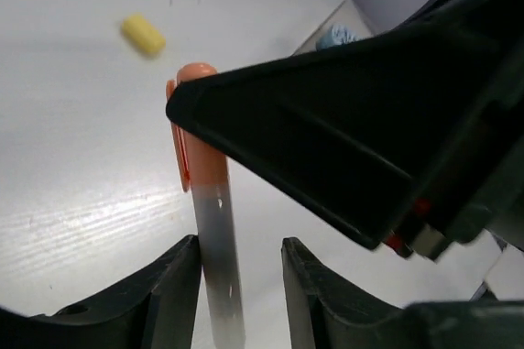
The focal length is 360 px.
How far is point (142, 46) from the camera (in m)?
0.355
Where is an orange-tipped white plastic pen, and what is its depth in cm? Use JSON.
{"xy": [201, 164], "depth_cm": 12.8}
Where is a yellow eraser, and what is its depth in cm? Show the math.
Location: (145, 36)
Endpoints: (133, 43), (151, 25)
Apparent span = √((151 − 133)² + (43 − 25)²) = 25 px
Actual span ≈ 2.5 cm
Depth = focal length × actual span / apparent span = 360 × 2.5 / 25 = 36.0 cm
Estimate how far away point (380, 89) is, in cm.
10.4
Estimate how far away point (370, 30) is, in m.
0.721
